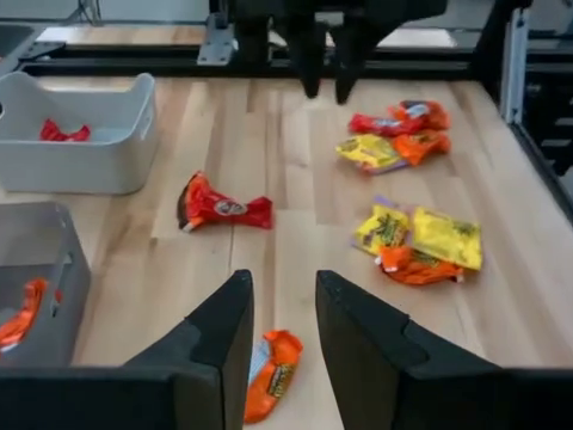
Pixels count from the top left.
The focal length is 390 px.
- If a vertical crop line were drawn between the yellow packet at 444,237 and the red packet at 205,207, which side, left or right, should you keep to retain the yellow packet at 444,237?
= right
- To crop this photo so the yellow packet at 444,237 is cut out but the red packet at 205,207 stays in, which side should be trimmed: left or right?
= right
